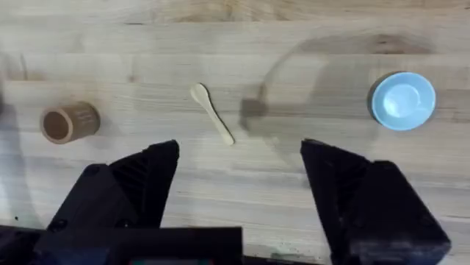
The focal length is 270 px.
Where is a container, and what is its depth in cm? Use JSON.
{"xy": [68, 122], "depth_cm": 40.4}
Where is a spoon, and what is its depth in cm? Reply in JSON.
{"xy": [211, 112], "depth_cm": 41.9}
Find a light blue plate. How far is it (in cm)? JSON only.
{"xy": [402, 101], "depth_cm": 37.1}
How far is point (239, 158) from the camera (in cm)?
43.2
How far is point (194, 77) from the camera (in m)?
0.417
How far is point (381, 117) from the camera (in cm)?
37.5
